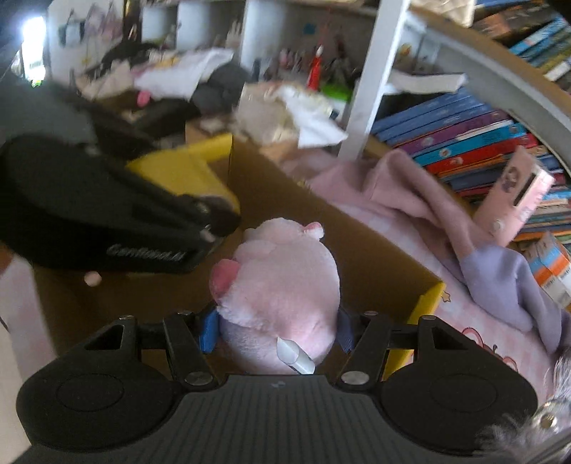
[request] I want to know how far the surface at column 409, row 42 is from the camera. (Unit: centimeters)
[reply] It's 40.1 centimeters away.
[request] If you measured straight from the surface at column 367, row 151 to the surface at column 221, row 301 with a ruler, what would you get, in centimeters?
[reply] I'd say 44.8 centimeters.
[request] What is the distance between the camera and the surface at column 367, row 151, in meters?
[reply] Around 0.462 meters.
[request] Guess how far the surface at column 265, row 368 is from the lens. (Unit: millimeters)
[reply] Roughly 106 millimeters.
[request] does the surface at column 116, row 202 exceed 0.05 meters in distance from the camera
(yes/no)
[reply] Yes
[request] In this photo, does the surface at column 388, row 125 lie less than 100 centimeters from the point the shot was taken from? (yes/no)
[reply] Yes
